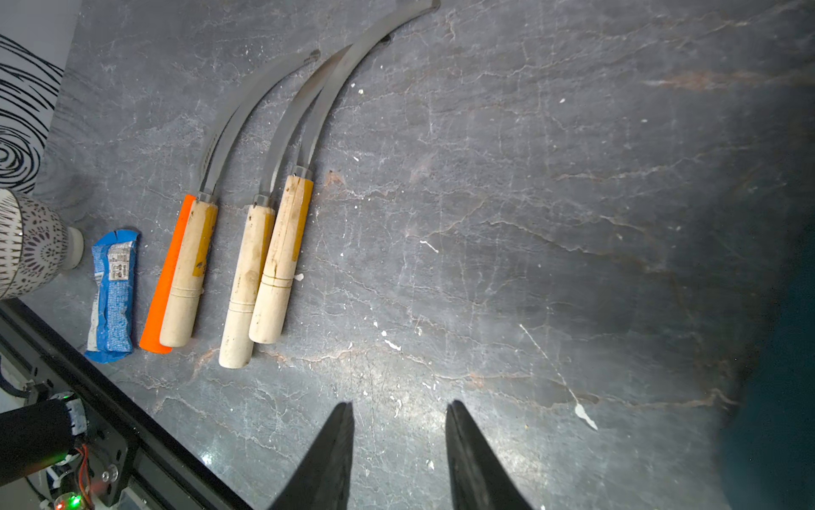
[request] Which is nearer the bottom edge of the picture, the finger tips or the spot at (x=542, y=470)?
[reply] The spot at (x=542, y=470).
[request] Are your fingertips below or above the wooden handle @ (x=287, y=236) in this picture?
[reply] Below.
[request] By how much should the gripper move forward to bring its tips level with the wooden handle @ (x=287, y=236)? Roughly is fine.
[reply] Approx. 15 centimetres.
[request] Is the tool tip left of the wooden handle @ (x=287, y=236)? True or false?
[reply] false
